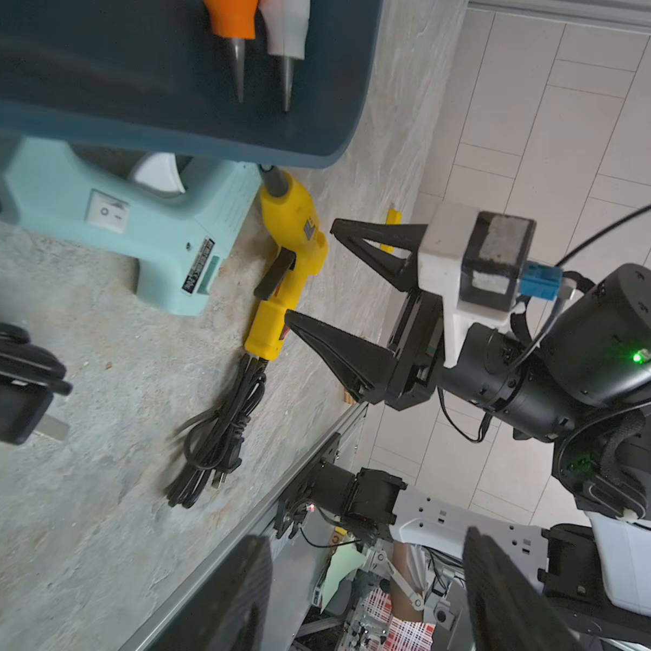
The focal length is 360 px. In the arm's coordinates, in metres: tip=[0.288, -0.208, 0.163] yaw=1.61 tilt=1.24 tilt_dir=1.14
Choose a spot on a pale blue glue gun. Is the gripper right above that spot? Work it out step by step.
Pale blue glue gun: at (166, 218)
Spot straight below the gripper: (30, 392)
Error right in the picture ≈ 0.076 m
Error up in the picture ≈ 0.014 m
Picture right, in the arm's axes = (cos(yaw), sin(yaw)) = (cos(1.61), sin(1.61)) = (-0.039, 0.999)
Picture up, in the arm's axes = (-sin(yaw), cos(yaw)) = (-0.999, -0.039)
Move = error right * picture right + error up * picture up = 0.076 * (-0.039, 0.999) + 0.014 * (-0.999, -0.039) = (-0.017, 0.075) m
New position = tip + move = (0.288, -0.208) + (-0.017, 0.075) = (0.271, -0.133) m
Distance to move = sqrt((-0.017)^2 + 0.075^2) = 0.077 m
Lined up (within 0.02 m)? 0.077 >= 0.02, so no
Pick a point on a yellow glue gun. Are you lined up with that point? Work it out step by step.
Yellow glue gun: at (289, 211)
Spot straight below the gripper: (30, 392)
Error right in the picture ≈ 0.158 m
Error up in the picture ≈ -0.033 m (as if seen from straight overhead; perspective puts the point's pixel above the landing spot)
Picture right, in the arm's axes = (cos(yaw), sin(yaw)) = (cos(1.61), sin(1.61)) = (-0.039, 0.999)
Picture up, in the arm's axes = (-sin(yaw), cos(yaw)) = (-0.999, -0.039)
Move = error right * picture right + error up * picture up = 0.158 * (-0.039, 0.999) + (-0.033) * (-0.999, -0.039) = (0.027, 0.159) m
New position = tip + move = (0.288, -0.208) + (0.027, 0.159) = (0.315, -0.049) m
Distance to move = sqrt(0.027^2 + 0.159^2) = 0.161 m
Lined up (within 0.02 m)? 0.161 >= 0.02, so no
